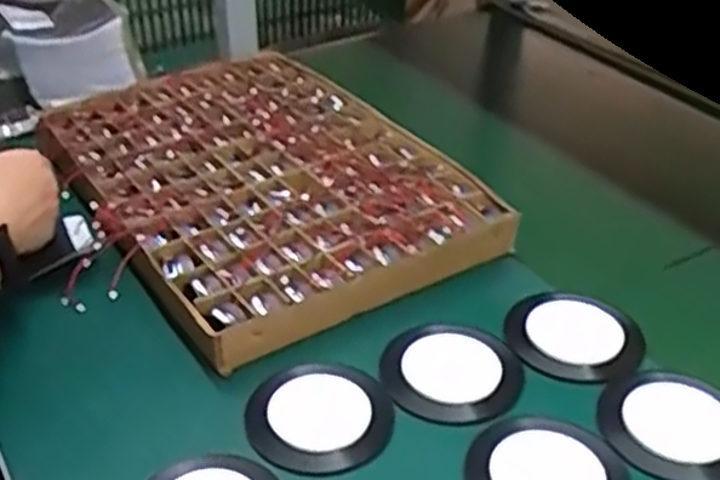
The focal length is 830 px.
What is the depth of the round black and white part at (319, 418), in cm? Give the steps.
Opposite edges: (244, 418), (394, 418)
Physical span ≈ 10.3 cm
Span in pixels = 394 - 244 = 150 px
Depth = focal length * physical span / span in pixels = 830 * 10.3 / 150 = 57.0 cm
